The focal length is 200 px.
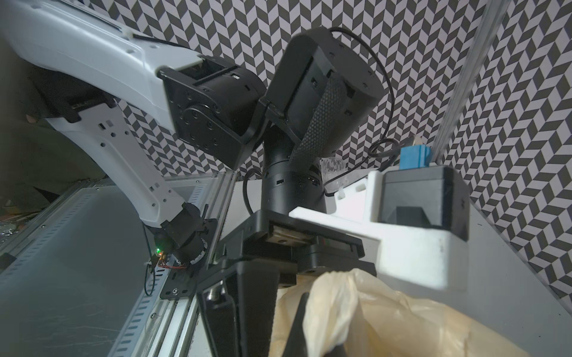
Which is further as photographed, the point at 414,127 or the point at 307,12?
the point at 414,127

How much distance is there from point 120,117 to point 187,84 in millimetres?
230

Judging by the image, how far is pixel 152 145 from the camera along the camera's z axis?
2.076 feet

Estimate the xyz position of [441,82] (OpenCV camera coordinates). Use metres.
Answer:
(0.411, -0.262, 0.559)

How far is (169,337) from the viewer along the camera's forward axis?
0.36 m

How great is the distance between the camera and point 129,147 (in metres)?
0.31

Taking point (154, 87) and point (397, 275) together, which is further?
point (154, 87)

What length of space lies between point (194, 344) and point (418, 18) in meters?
0.79

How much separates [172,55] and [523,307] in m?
0.67

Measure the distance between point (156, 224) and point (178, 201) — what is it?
5.1 cm

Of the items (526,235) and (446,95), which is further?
(446,95)

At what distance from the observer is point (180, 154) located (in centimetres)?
66.1

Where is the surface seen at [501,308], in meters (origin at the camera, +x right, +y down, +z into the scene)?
(0.400, 0.225, 0.382)

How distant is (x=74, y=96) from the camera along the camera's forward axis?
0.801 feet

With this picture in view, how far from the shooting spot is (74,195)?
65.6 cm

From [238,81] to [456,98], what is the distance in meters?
0.66

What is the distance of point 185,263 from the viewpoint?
431mm

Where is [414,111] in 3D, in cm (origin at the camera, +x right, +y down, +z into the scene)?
(36.7, -20.4, 60.9)

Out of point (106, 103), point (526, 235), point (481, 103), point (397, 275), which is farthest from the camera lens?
point (481, 103)

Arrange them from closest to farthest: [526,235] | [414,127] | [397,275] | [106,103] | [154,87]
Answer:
[397,275], [154,87], [106,103], [526,235], [414,127]

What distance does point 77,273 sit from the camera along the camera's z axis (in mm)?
461

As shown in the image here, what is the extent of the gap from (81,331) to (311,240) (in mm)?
541

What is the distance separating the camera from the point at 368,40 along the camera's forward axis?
0.49 meters
